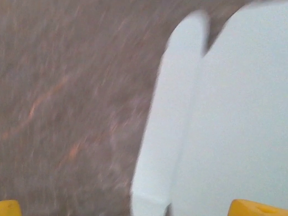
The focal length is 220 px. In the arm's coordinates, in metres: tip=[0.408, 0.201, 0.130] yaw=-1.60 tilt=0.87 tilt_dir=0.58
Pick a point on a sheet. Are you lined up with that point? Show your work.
Sheet: at (232, 136)
Spot straight below the gripper: (197, 193)
Error right in the image ~ 0.032 m
Error up in the image ~ 0.046 m
Image right, in the arm's axes = (cos(yaw), sin(yaw)) = (cos(-1.60), sin(-1.60)) = (-0.029, -1.000)
Image up, in the arm's axes = (-sin(yaw), cos(yaw)) = (1.000, -0.029)
Move = error right * image right + error up * image up = 0.032 * (-0.029, -1.000) + 0.046 * (1.000, -0.029) = (0.045, -0.033) m
Target = tip + move = (0.408, 0.201) + (0.045, -0.033) = (0.453, 0.168) m
Length of the move = sqrt(0.045**2 + (-0.033)**2) = 0.056 m
Lined up (within 0.02 m)? 0.056 >= 0.02, so no
